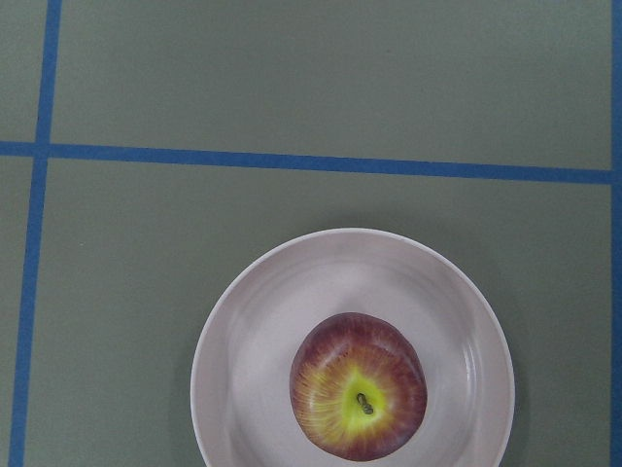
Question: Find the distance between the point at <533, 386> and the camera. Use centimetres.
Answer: 30 cm

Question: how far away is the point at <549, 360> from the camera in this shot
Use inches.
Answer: 12 in

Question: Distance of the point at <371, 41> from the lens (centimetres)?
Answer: 32 cm

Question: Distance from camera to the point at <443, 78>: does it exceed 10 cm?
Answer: yes

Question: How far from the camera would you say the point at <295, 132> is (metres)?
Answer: 0.32 m

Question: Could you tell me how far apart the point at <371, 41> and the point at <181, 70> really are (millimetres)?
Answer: 136 mm

